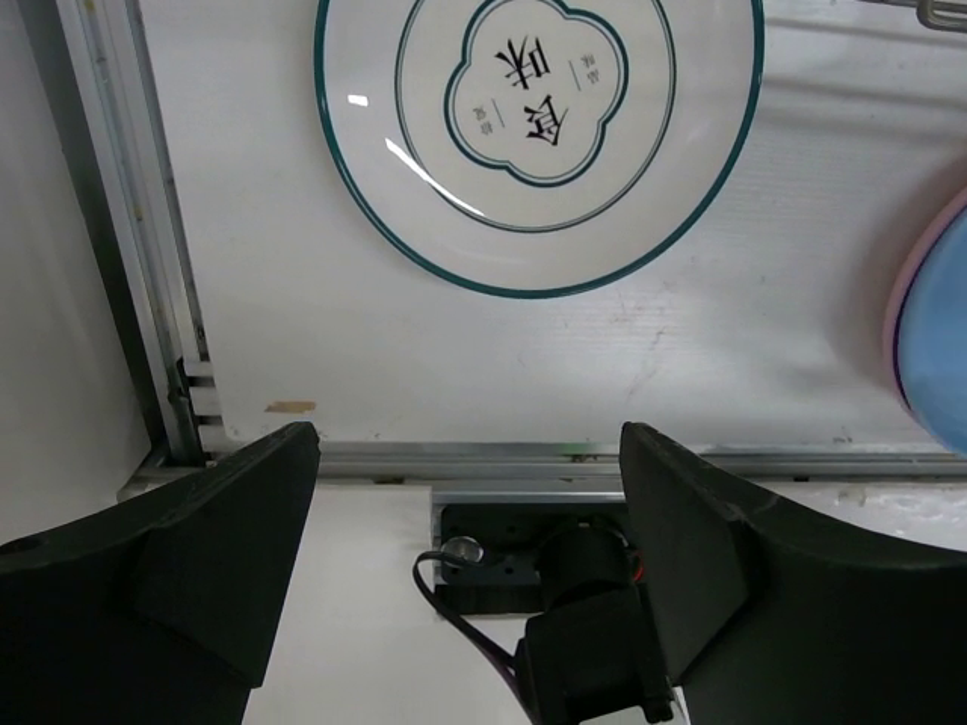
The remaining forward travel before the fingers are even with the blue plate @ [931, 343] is 15.3 cm.
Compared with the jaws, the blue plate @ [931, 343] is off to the right.
